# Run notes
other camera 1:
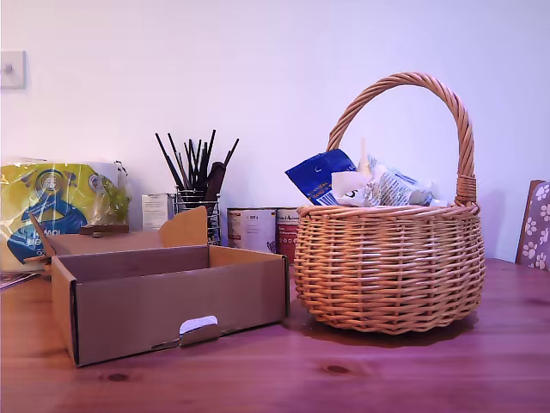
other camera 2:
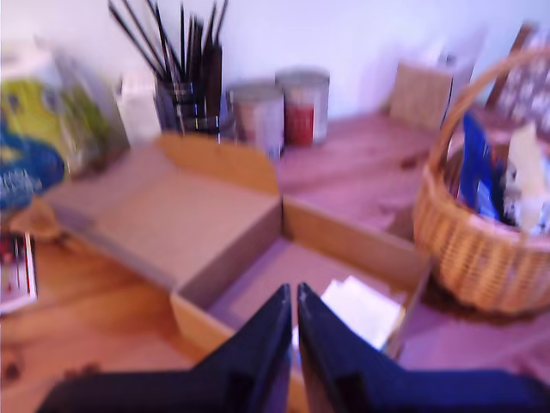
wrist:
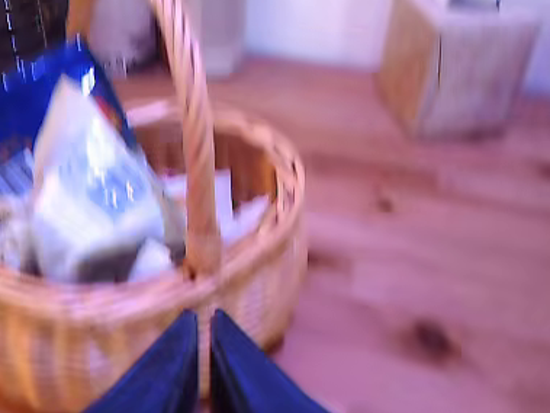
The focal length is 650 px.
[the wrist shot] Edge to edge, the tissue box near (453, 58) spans 13.8 centimeters.
